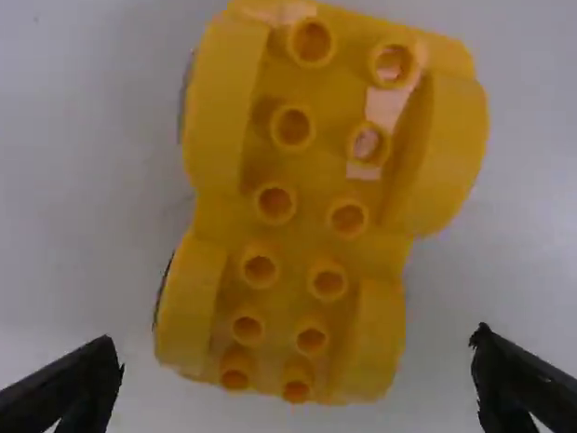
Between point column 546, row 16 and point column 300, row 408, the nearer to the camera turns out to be point column 546, row 16.
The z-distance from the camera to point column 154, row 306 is 4.5 inches.
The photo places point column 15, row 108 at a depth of 3.7 inches.
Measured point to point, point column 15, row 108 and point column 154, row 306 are 2.6 inches apart.
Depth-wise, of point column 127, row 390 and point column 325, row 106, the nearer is point column 325, row 106.
